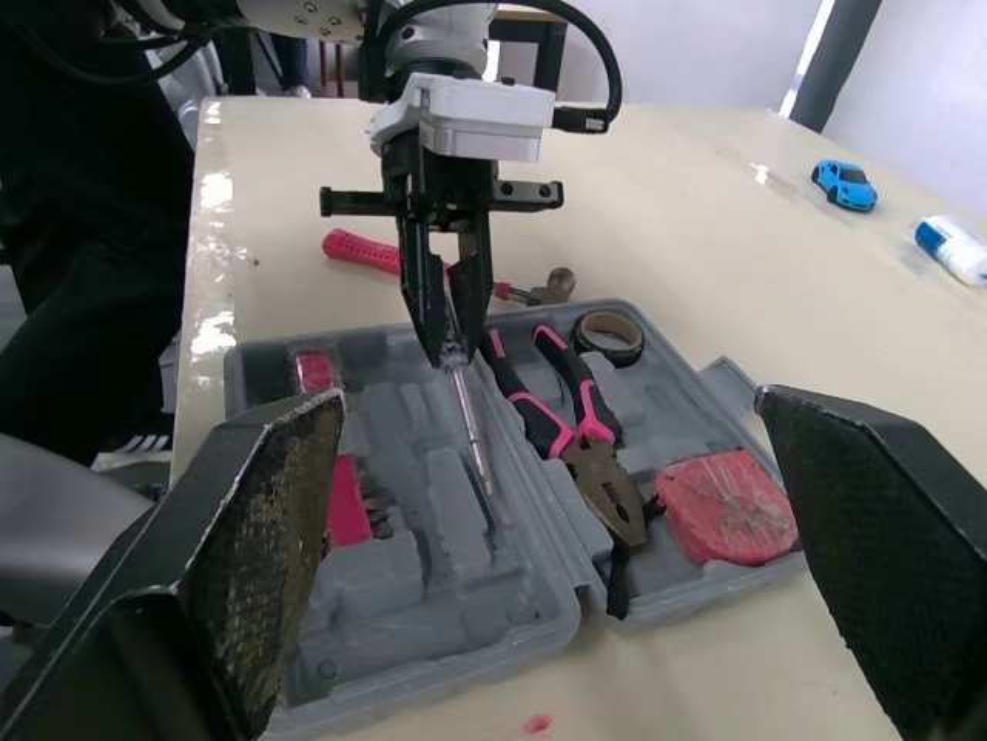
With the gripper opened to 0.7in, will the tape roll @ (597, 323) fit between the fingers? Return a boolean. false
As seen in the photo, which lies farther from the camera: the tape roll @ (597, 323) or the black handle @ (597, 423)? the tape roll
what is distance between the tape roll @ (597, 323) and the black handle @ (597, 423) 86mm
